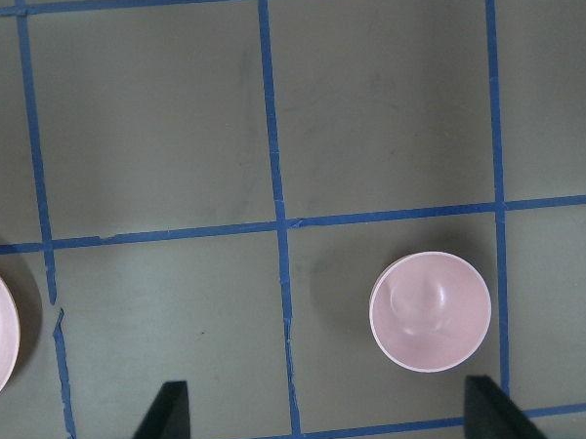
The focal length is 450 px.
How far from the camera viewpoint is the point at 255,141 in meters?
0.472

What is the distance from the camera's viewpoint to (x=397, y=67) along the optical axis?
18.66 inches

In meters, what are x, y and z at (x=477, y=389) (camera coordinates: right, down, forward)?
(0.055, 0.051, 0.136)

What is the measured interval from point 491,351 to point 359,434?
0.567 ft

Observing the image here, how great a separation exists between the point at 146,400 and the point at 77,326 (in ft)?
0.353

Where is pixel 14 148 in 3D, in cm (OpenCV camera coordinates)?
(-28.4, -7.2, 46.0)

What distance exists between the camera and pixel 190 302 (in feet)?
1.571

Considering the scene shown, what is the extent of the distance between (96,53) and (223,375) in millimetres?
359

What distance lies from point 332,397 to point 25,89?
455 millimetres

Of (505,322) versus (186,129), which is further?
(505,322)

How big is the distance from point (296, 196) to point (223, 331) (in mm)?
164

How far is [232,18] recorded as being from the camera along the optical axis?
1.517 feet

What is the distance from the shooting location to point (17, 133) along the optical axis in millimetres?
459

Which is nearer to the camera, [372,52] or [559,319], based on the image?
[372,52]

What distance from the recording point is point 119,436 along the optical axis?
1.590ft

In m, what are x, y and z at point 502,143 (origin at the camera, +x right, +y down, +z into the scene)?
(0.223, -0.081, 0.485)

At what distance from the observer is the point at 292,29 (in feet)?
1.530

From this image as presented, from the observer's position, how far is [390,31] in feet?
1.545

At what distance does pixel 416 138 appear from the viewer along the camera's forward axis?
0.480 m

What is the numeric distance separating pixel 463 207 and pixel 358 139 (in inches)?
5.31
